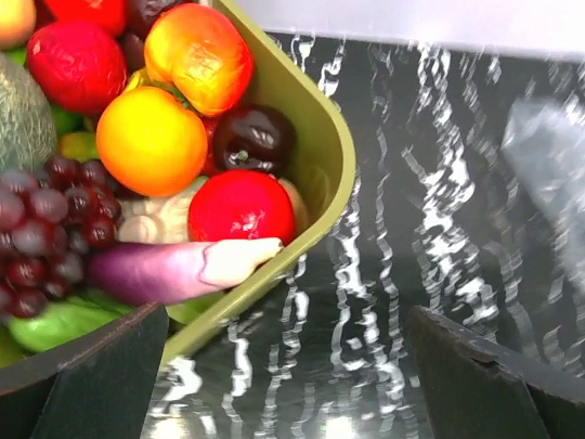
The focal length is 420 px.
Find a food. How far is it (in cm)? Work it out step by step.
Location: (196, 51)
Endpoints: (178, 88), (226, 19)
Size in pixels = √((226 - 178)² + (88 - 19)²) = 84 px
Actual size ≈ 5.9 cm
Depth = focal length × actual size / size in pixels = 420 × 5.9 / 84 = 29.5 cm
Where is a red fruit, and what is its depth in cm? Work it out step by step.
Location: (239, 203)
Endpoints: (191, 204), (293, 208)
Size in pixels = √((293 - 191)² + (208 - 204)²) = 102 px
Actual size ≈ 6.9 cm
Depth = focal length × actual size / size in pixels = 420 × 6.9 / 102 = 28.4 cm
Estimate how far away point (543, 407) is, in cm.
7.2
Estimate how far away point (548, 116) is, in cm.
51.1
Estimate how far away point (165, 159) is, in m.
0.29
